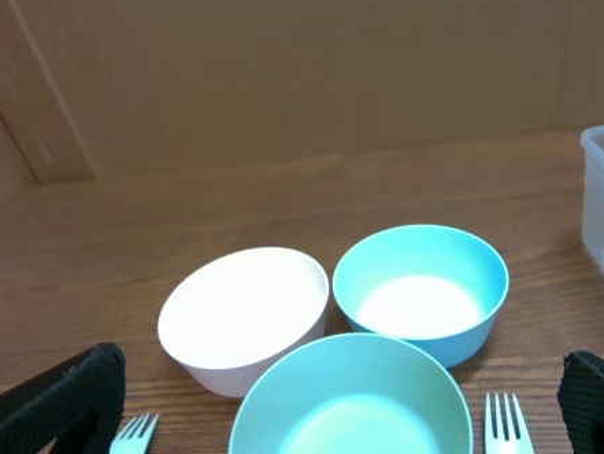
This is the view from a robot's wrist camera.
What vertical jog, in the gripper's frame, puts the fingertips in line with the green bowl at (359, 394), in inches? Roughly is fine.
The gripper should go 6 inches down.
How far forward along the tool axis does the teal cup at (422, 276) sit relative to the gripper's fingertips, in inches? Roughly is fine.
That'd be 9 inches.
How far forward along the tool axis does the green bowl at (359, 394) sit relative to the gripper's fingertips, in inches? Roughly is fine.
That'd be 5 inches.
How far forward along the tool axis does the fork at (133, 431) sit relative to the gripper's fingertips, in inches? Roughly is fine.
That'd be 5 inches.
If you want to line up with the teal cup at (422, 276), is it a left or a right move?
Right, as far as I can tell.
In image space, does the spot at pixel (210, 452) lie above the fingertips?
No.
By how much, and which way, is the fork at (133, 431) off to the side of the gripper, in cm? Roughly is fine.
Looks like 13 centimeters to the left.
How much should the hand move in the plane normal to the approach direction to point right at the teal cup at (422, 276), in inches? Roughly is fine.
Move 3 inches to the right and 6 inches down.
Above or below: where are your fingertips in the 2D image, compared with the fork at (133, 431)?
The fingertips appear above the fork at (133, 431) in the 2D image.
